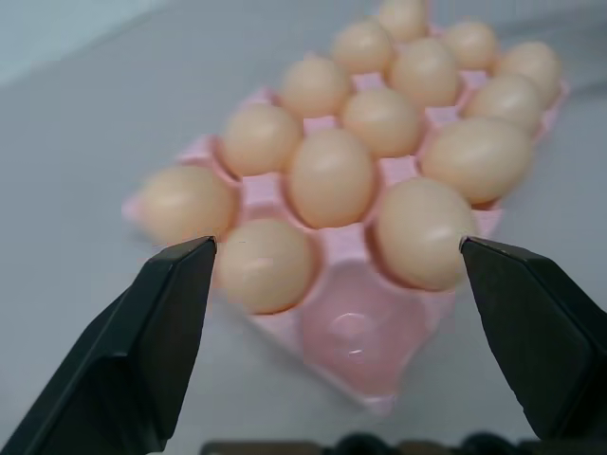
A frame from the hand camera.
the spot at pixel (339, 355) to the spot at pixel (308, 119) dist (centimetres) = 11.4
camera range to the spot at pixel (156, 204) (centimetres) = 15.3
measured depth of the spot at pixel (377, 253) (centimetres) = 15.4
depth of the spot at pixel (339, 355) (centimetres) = 15.3
